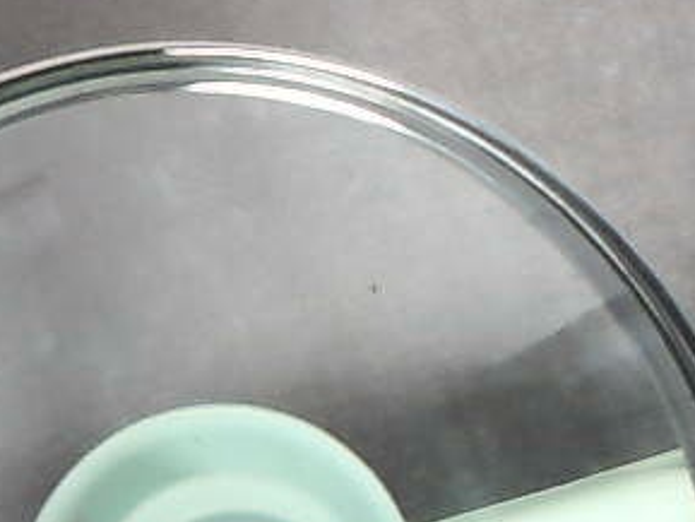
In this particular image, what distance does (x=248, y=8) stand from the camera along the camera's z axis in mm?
425

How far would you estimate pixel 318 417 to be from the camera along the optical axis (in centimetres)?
38.7

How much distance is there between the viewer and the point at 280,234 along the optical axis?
0.406 metres

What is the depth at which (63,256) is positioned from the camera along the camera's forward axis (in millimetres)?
395

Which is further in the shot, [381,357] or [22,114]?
[381,357]

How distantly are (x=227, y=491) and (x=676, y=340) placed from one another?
0.268 ft

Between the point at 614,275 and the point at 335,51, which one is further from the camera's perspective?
the point at 335,51

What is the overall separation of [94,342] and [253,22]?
0.138 meters

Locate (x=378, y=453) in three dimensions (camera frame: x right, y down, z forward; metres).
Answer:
(0.011, 0.069, 0.388)

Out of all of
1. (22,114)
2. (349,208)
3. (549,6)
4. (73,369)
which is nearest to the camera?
(22,114)

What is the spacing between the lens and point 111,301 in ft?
1.286

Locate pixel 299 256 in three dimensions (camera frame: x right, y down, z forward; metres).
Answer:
(-0.018, -0.002, 0.404)

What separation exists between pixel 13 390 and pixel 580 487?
194 millimetres

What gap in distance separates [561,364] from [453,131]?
258 mm

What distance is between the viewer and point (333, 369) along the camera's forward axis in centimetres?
39.3

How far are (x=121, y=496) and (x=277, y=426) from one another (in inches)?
0.73

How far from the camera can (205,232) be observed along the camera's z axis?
1.321 feet

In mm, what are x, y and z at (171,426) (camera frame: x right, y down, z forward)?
(-19, 18, 116)

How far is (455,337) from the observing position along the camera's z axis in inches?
15.84

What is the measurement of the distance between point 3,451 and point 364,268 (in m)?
0.145

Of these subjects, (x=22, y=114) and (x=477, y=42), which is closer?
(x=22, y=114)

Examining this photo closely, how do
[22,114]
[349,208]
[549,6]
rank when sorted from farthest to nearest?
1. [549,6]
2. [349,208]
3. [22,114]

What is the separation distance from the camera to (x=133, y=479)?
111 mm
